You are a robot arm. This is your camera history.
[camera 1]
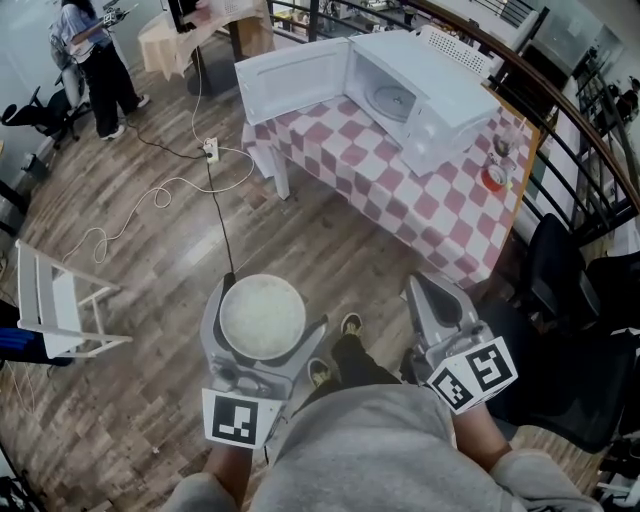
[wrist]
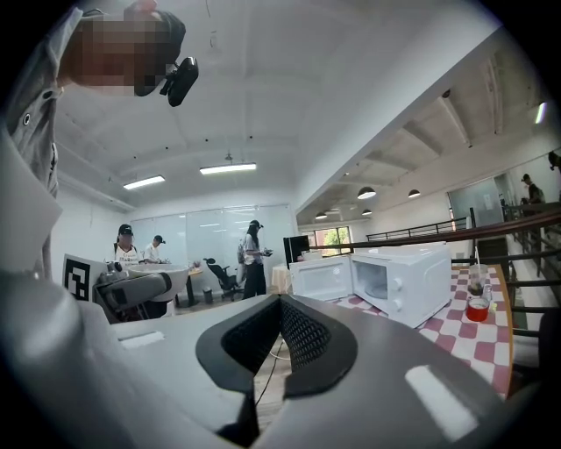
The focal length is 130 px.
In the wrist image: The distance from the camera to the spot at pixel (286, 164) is 3.90 m.
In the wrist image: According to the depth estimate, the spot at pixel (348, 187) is 5.45 m from the camera.
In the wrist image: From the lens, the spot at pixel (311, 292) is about 0.70 m away.
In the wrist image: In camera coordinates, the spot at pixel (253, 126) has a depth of 2.47 m.
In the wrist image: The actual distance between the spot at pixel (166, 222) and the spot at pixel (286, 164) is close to 4.08 m.
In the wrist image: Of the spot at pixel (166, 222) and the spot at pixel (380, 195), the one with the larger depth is the spot at pixel (380, 195).
